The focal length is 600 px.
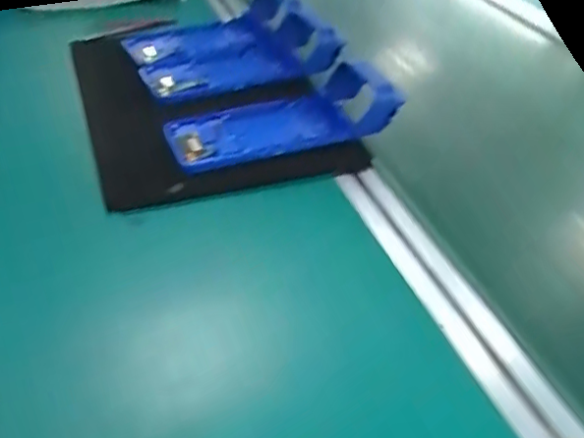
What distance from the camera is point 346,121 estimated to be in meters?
0.579

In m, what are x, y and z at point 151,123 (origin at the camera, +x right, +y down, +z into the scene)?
(-0.201, -0.138, 0.864)

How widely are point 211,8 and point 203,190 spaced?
58.4cm

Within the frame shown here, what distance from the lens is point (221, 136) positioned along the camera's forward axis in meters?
0.575

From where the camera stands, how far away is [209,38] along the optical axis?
0.737 m

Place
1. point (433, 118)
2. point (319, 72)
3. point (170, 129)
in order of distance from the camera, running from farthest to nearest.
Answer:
point (433, 118) → point (319, 72) → point (170, 129)

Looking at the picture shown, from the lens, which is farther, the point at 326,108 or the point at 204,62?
the point at 204,62

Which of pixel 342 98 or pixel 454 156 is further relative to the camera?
pixel 454 156

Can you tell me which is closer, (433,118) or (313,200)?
(313,200)

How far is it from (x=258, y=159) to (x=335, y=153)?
0.286 ft

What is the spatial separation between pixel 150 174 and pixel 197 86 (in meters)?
0.398

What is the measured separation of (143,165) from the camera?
99.8cm

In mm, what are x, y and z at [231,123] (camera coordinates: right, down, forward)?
(-59, -94, 589)

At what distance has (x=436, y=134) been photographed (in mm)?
912

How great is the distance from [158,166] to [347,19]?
40.3 centimetres

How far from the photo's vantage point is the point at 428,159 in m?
0.915

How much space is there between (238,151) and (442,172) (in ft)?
1.567

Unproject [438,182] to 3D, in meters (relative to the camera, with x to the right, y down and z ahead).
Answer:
(0.228, -0.057, 0.933)

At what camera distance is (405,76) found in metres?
0.842

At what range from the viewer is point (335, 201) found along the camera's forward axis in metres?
0.591

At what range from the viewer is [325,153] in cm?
57.9

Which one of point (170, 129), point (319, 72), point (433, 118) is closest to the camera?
point (170, 129)

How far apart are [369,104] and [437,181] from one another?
39.6 cm
